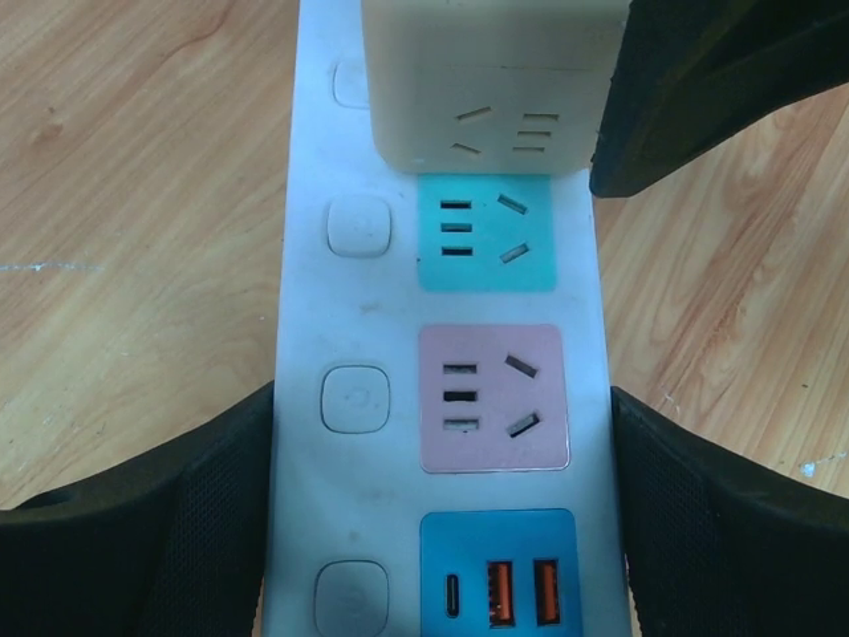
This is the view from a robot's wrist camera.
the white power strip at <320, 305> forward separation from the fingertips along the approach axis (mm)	7
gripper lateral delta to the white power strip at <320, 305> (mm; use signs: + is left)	31
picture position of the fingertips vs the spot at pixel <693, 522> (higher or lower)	higher
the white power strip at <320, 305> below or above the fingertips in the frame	above
